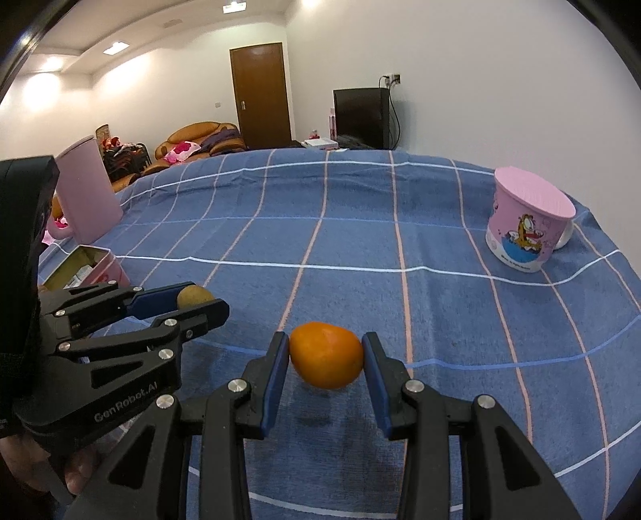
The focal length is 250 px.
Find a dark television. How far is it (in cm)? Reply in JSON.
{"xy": [361, 109], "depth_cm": 140.5}
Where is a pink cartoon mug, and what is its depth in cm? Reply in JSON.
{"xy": [531, 217], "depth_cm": 16.1}
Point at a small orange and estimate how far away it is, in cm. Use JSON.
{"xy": [325, 354], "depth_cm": 10.6}
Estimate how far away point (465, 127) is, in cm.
84.9
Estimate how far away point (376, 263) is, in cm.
21.9
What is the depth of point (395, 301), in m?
0.182
